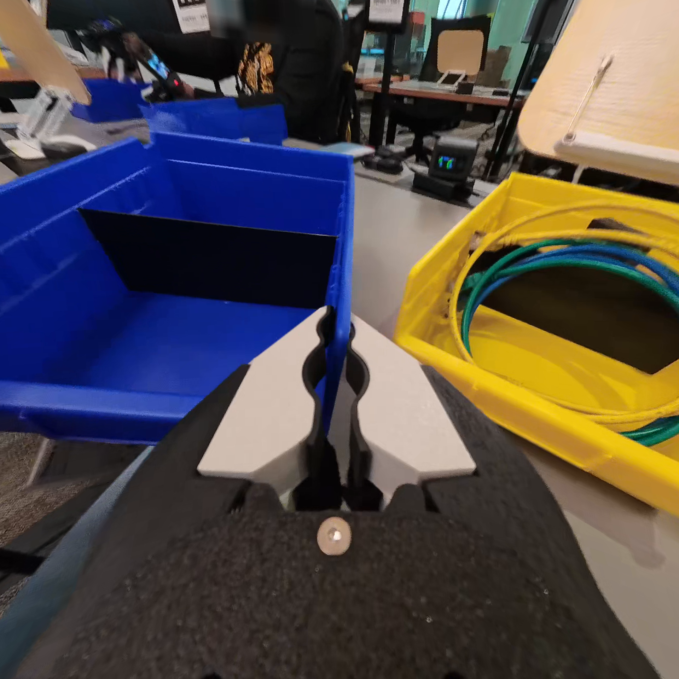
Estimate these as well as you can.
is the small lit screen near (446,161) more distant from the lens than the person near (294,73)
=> No
